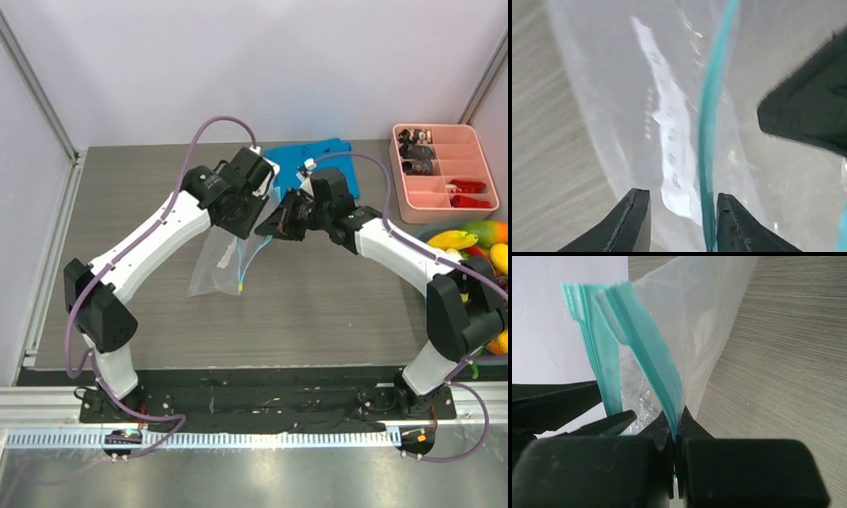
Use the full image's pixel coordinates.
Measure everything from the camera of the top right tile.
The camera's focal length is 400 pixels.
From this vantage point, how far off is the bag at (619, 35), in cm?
The depth is 33.3 cm.
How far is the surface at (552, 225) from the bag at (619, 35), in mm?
My estimate is 200 mm.
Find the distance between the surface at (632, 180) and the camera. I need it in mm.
368 mm from the camera.
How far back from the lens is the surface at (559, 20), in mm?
339 mm.
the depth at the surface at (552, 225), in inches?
15.6 in.
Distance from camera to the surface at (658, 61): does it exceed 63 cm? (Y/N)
N
